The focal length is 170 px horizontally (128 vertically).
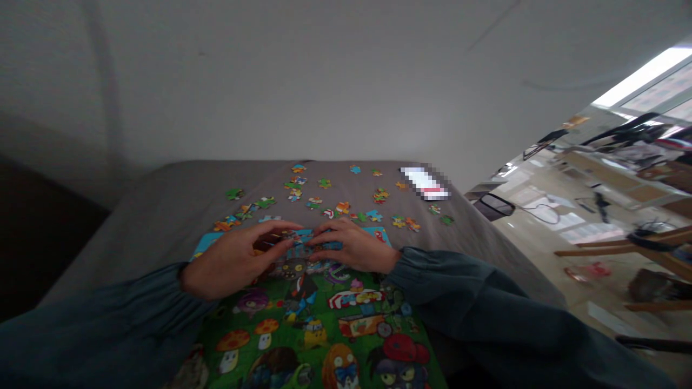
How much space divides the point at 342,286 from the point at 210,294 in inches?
6.03

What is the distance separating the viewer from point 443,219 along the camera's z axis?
0.390 m

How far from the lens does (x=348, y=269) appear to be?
0.265 metres

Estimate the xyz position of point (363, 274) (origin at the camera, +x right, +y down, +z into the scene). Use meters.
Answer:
(0.019, 0.161, 0.263)

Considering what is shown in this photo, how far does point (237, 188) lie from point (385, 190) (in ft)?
1.053

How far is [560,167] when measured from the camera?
3.394 m

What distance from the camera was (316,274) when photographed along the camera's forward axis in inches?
9.91

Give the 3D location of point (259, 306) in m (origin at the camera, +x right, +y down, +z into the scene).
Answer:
(-0.112, 0.179, 0.210)

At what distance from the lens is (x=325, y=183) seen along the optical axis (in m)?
0.408

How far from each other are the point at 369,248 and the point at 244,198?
0.258m

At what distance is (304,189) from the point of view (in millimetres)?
379

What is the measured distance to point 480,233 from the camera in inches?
14.82

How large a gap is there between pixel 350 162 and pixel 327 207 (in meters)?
0.216

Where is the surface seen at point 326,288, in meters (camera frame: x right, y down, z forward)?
(-0.033, 0.172, 0.239)

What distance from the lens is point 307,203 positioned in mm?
352

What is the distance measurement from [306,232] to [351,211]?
105mm

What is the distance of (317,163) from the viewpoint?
0.461 metres
